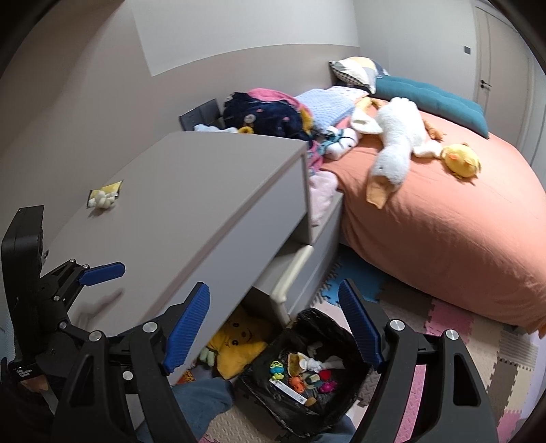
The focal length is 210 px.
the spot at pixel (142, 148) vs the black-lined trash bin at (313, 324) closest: the spot at pixel (142, 148)
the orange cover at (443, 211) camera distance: 55.9 cm
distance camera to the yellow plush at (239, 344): 74.4 cm
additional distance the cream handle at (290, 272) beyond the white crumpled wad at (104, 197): 21.7 cm
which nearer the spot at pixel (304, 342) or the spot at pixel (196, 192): the spot at pixel (196, 192)
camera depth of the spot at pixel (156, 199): 33.0 cm
